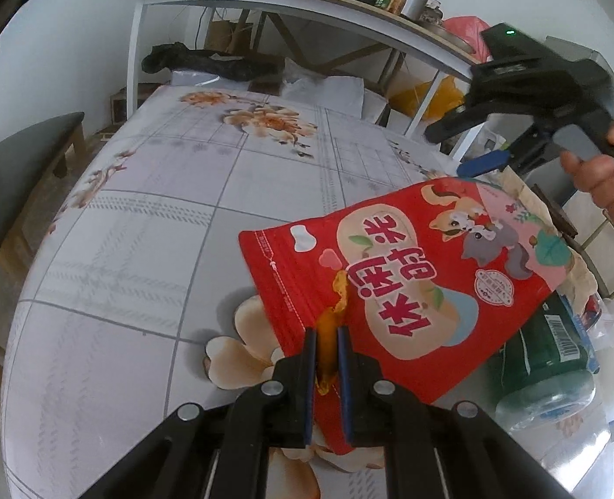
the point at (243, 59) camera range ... 0.732 meters
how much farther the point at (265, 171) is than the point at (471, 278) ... 0.084 meters
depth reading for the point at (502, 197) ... 0.173 meters
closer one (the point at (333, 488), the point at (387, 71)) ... the point at (333, 488)
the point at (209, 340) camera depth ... 0.111 meters
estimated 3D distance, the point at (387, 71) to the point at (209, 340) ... 1.607 meters
